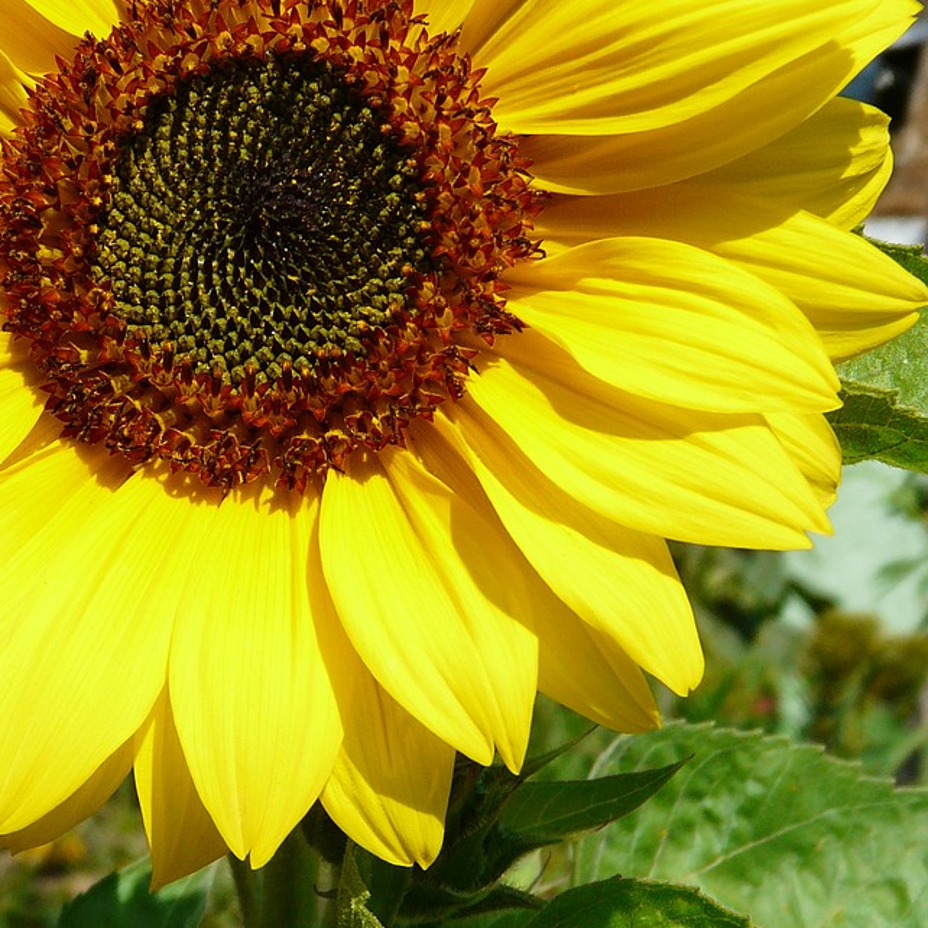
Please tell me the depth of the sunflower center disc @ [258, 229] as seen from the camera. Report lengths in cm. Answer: 39.3 cm
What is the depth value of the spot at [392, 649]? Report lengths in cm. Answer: 34.6 cm
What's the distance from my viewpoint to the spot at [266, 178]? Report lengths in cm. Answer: 39.3 cm
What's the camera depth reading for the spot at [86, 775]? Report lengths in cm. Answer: 34.7 cm
